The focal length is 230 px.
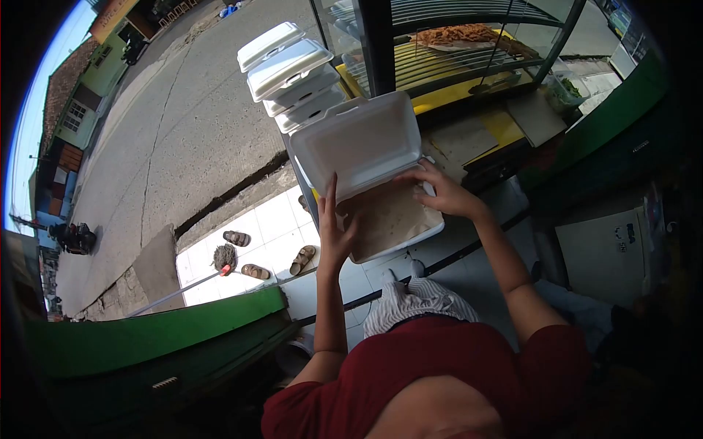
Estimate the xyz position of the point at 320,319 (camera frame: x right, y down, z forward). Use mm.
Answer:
(-55, 191, 385)

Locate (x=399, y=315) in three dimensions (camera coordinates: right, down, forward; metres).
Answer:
(0.110, 0.222, 0.461)

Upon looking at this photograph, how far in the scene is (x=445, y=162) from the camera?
0.554 metres

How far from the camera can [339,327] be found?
393 millimetres

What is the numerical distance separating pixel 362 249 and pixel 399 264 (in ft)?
3.351

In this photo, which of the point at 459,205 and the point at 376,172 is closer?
the point at 459,205

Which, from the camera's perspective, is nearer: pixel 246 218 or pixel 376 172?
pixel 376 172

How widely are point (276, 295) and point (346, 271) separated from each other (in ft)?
1.629

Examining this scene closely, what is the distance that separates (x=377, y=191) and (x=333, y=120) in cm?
15.1

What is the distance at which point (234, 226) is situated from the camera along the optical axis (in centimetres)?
167.5

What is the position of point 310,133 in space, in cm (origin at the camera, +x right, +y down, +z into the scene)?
(-5.9, -12.3, 31.7)

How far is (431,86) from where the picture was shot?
1.509 ft

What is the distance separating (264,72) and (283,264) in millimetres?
1353

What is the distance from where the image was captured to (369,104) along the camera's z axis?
0.296 meters

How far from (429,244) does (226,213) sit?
163.6cm

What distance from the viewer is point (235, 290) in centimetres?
157.6

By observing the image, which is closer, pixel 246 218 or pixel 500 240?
pixel 500 240

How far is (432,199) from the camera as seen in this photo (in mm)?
362

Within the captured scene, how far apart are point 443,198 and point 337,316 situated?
281 mm

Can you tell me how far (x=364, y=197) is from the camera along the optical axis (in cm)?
40.1

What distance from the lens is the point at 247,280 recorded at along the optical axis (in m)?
1.555
